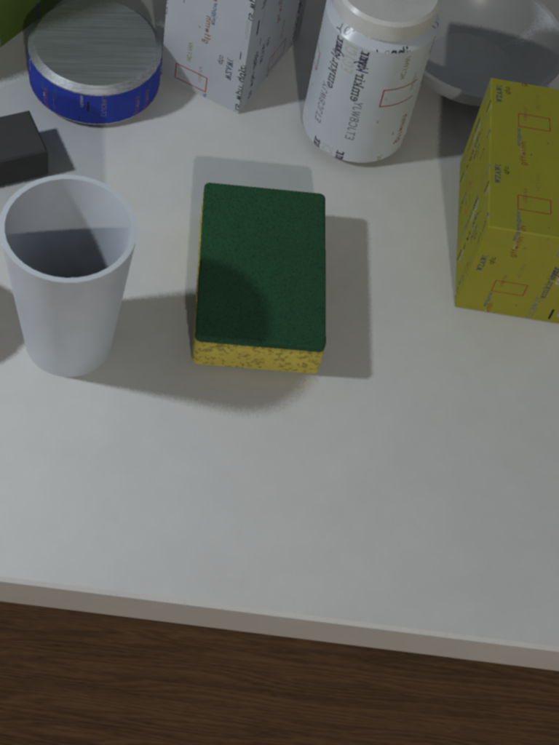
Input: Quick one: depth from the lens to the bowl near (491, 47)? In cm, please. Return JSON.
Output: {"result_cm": 94.5}
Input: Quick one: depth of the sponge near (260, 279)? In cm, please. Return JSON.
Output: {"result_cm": 77.7}
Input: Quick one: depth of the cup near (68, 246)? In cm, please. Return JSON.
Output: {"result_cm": 74.2}
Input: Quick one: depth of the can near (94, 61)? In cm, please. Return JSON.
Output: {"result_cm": 84.6}
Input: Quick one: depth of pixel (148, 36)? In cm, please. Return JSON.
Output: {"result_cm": 86.3}
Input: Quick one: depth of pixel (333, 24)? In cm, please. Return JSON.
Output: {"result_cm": 79.4}
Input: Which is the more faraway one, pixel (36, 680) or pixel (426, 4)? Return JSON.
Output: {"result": "pixel (36, 680)"}
